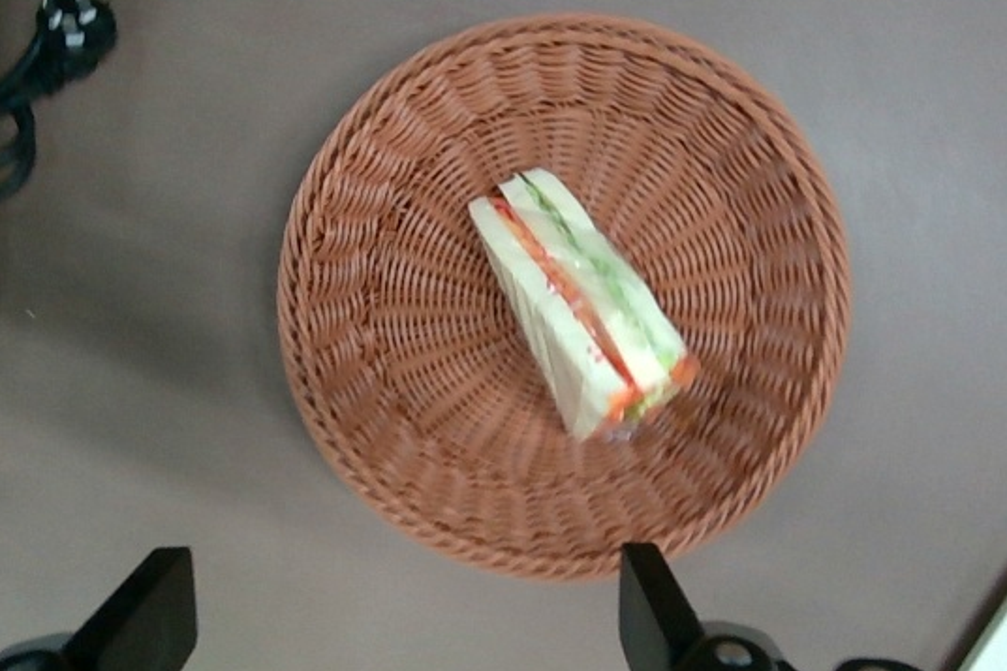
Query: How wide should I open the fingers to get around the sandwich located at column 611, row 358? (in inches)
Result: Looks like 2.4 in.
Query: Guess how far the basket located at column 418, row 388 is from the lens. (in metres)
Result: I'd estimate 0.423 m.
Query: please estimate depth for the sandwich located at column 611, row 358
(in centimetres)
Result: Roughly 30.8 cm.
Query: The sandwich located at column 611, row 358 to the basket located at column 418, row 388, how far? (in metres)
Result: Estimated: 0.151 m.
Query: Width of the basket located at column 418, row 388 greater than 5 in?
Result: yes
